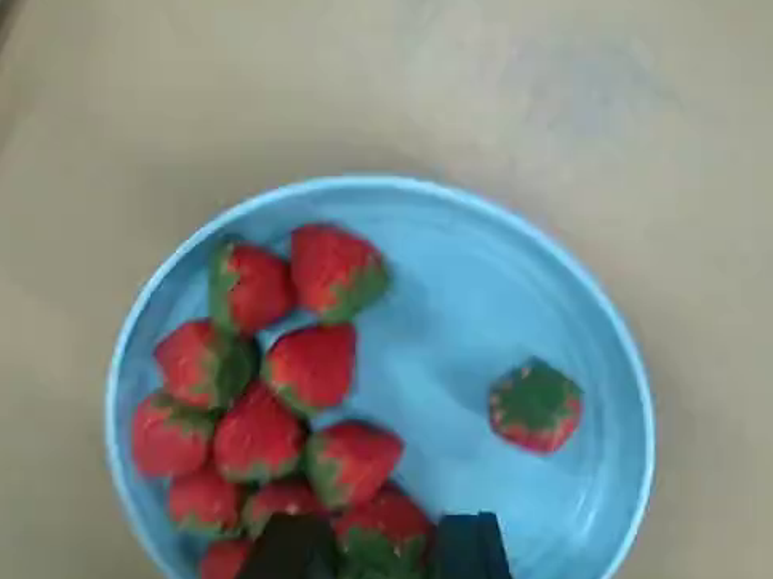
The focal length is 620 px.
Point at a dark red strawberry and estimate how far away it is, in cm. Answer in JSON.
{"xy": [308, 365], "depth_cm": 21.0}
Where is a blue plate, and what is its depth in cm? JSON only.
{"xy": [581, 487], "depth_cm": 24.0}
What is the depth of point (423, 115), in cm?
21.4
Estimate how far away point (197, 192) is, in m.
0.226
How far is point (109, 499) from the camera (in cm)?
26.6
